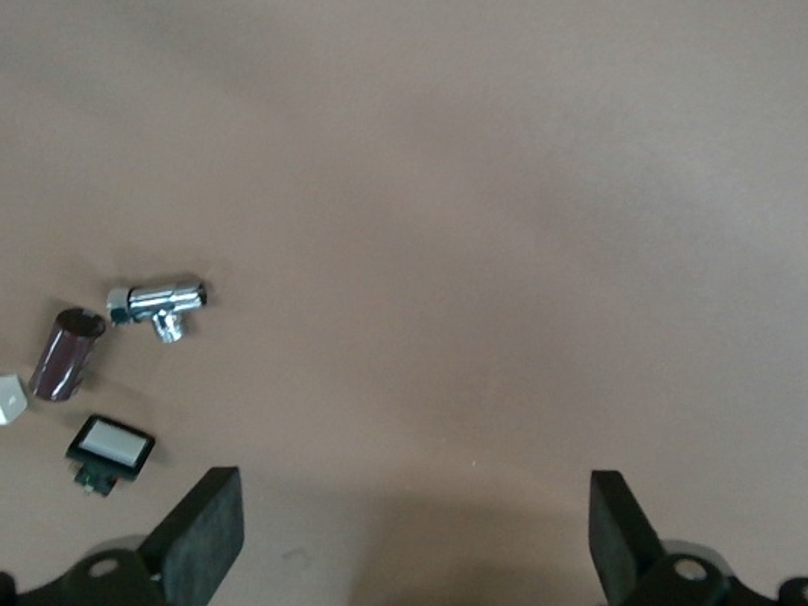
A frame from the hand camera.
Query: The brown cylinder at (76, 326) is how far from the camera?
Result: Looks like 38.1 cm.
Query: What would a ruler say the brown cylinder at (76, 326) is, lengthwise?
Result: Looks like 6.7 cm.
